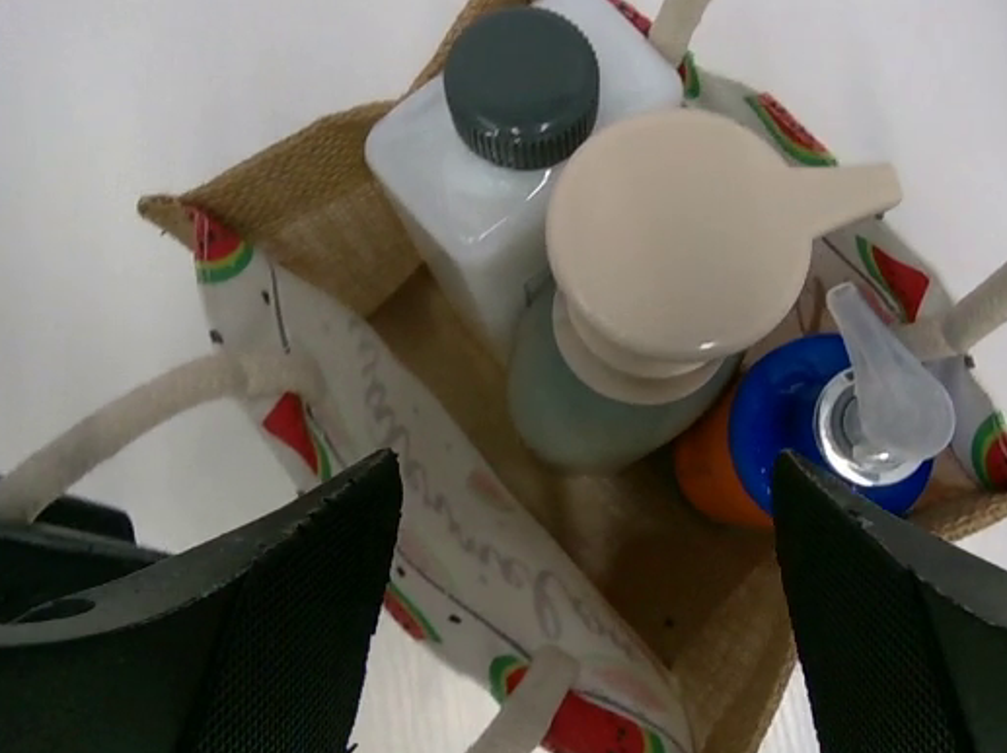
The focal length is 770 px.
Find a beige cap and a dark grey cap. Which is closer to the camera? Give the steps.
Beige cap: pixel (682, 222), depth ≈ 13.6 cm
Dark grey cap: pixel (521, 67), depth ≈ 17.0 cm
Depths: 13.6 < 17.0
Closer: beige cap
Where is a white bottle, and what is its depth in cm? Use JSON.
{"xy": [466, 158], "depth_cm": 18.1}
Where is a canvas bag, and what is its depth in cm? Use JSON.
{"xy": [700, 596], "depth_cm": 31.9}
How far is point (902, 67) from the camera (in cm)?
37.6
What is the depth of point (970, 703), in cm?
7.1
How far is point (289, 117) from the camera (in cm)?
35.5
